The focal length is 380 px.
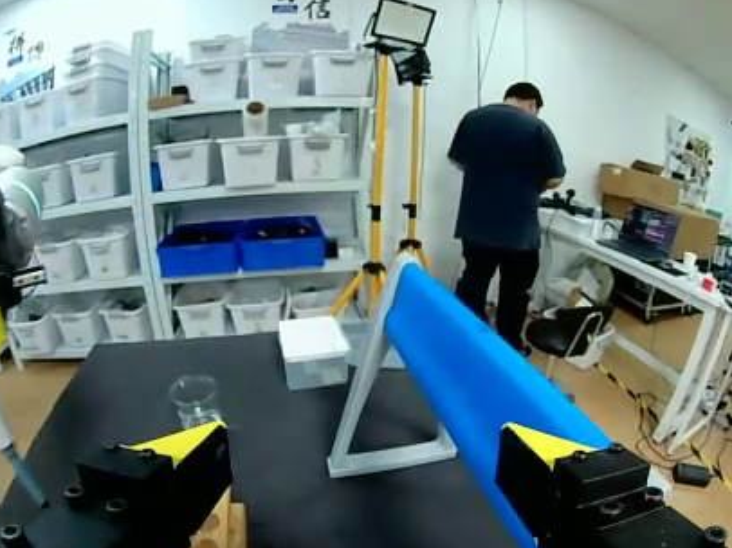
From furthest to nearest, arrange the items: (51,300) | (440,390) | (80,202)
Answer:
(51,300), (80,202), (440,390)

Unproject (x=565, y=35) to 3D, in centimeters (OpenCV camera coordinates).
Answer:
(160.2, -196.5, 232.9)

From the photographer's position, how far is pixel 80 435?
42.3 centimetres

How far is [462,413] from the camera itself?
0.678ft

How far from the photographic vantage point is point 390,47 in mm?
1532

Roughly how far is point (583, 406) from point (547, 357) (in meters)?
0.496

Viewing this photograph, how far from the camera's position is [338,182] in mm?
1834

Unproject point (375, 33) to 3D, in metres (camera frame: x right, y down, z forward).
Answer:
(0.043, -1.048, 1.418)

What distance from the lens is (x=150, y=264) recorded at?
1.723 meters

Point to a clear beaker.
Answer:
(197, 399)

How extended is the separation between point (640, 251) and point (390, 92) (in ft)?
5.614

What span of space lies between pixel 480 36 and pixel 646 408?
2.562 metres

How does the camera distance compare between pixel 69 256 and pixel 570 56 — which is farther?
pixel 570 56

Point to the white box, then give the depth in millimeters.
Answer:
(318, 352), 582 millimeters

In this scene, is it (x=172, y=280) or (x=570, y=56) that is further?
(x=570, y=56)

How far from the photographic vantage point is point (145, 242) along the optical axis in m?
1.683

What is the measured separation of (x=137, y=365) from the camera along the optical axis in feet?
2.050

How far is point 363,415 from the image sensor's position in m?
0.532

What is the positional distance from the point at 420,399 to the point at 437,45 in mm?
2387
